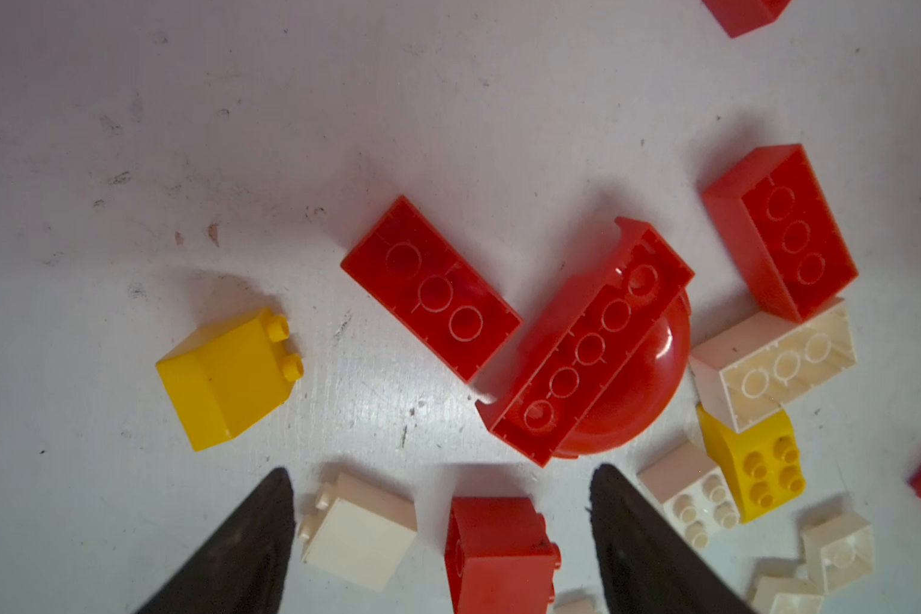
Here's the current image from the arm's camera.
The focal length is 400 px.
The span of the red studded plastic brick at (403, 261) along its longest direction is 63 millimetres.
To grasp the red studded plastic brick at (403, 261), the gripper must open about 30 millimetres.
